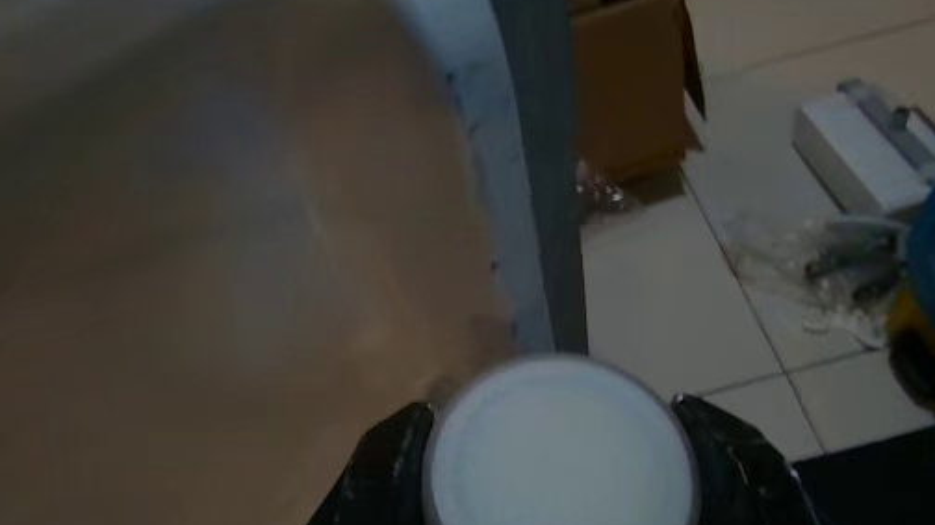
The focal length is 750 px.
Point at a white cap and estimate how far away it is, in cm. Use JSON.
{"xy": [561, 499], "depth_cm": 8.5}
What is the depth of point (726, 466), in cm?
8.8
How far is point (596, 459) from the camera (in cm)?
8.9
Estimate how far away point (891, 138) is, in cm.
108.1
